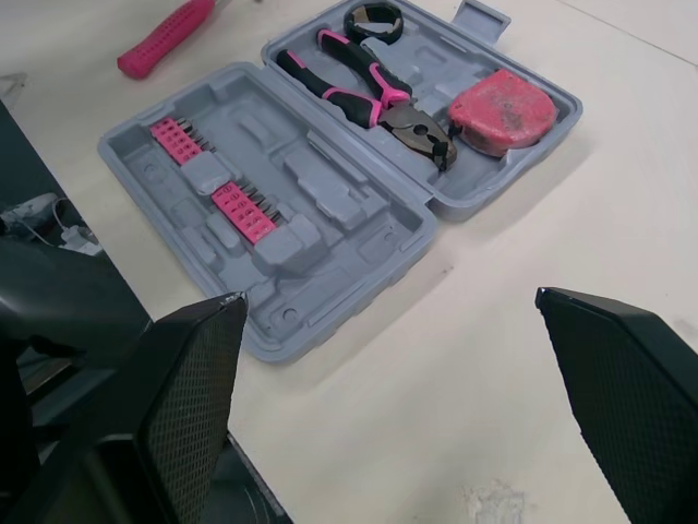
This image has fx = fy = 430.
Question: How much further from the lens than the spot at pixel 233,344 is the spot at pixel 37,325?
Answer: 25.0 centimetres

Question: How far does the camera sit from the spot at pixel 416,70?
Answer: 30.1 centimetres

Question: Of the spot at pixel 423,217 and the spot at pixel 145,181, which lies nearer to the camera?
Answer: The spot at pixel 423,217

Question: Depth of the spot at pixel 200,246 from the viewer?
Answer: 24.7 centimetres

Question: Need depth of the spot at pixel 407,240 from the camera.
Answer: 23.3 centimetres

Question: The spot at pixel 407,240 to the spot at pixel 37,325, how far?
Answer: 31.2 centimetres

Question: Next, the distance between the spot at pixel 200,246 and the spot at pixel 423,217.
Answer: 12.9 centimetres

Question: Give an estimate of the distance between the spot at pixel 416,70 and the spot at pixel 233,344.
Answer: 27.0 centimetres

